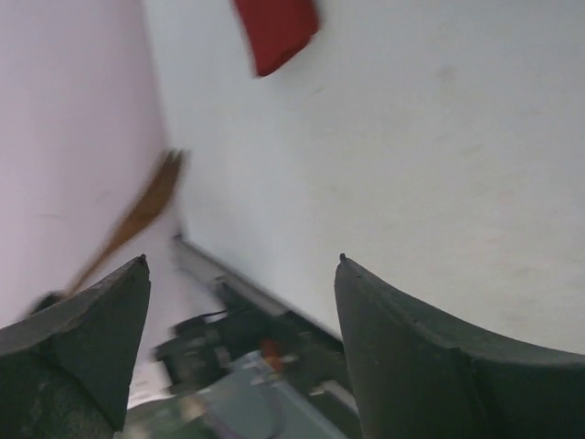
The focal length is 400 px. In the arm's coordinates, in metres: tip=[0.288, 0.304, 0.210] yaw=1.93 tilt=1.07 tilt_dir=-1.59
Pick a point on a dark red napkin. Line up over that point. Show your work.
Dark red napkin: pixel (279, 22)
Where the gripper would land: (523, 161)
Error right in the picture ≈ -0.214 m
Error up in the picture ≈ 0.058 m
Picture right, in the arm's axes = (cos(yaw), sin(yaw)) = (cos(1.93), sin(1.93)) = (-0.352, 0.936)
Picture up, in the arm's axes = (-sin(yaw), cos(yaw)) = (-0.936, -0.352)
Move = error right × picture right + error up × picture up = -0.214 × (-0.352, 0.936) + 0.058 × (-0.936, -0.352) = (0.021, -0.221) m
Target = tip + move = (0.288, 0.304) + (0.021, -0.221) = (0.309, 0.083) m
Distance to move = √(0.021² + (-0.221)²) = 0.222 m
Lined up before moving (within 0.02 m)? 0.222 ≥ 0.02, so no
